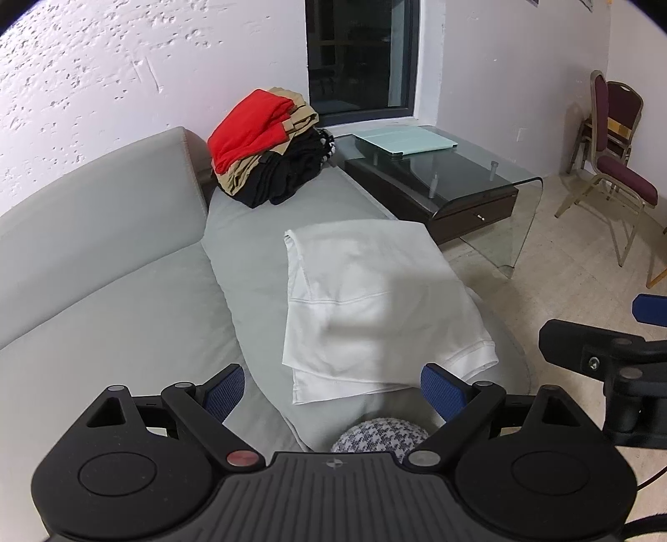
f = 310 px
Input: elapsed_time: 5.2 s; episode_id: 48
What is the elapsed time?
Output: 5.2 s
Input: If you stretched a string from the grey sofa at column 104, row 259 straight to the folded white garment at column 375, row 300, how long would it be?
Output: Approx. 530 mm
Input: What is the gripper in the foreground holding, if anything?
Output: Nothing
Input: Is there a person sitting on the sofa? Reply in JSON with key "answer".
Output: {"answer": "no"}
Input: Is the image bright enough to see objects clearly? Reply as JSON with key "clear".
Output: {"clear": true}
